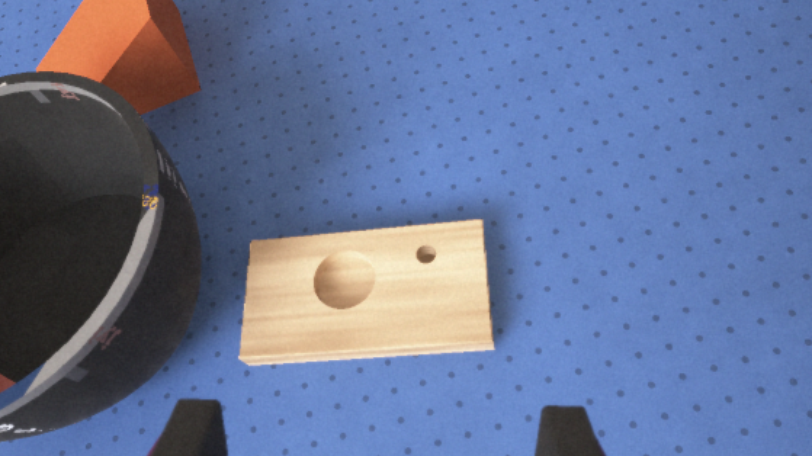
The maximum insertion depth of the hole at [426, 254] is 0.3 in.
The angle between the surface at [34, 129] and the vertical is 9 deg.
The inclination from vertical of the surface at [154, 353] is 18 deg.
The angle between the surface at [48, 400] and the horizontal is 87 deg.
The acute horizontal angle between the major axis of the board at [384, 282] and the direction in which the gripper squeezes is 2 deg.
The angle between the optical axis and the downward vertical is 28 deg.
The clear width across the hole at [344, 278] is 0.8 in.
